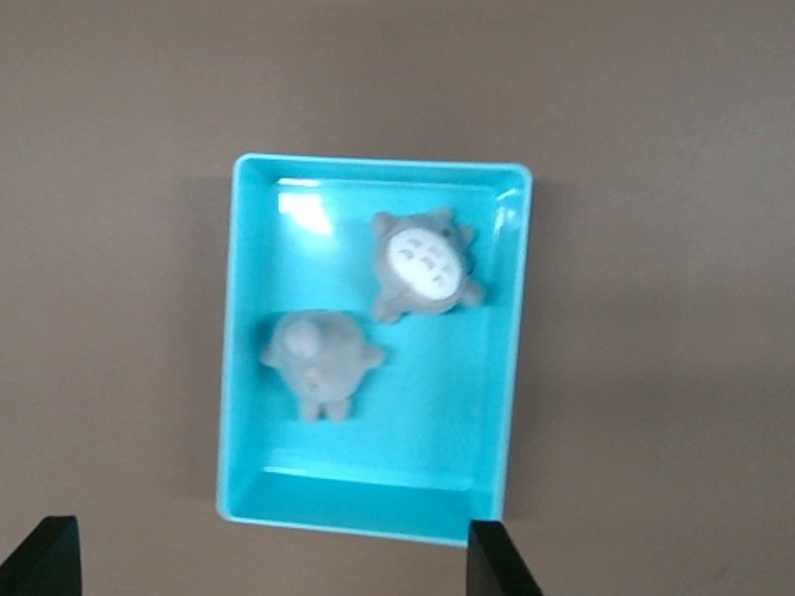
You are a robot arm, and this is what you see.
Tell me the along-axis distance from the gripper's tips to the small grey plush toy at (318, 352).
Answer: 41.6 centimeters
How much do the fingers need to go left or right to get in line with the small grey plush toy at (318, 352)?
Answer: right: 1.3 centimeters
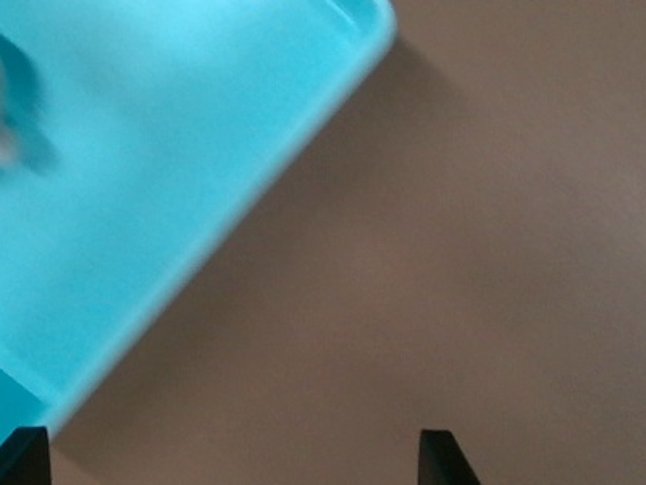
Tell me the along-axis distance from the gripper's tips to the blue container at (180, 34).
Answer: 17.4 centimeters
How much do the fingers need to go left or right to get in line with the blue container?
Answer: left: 3.8 centimeters
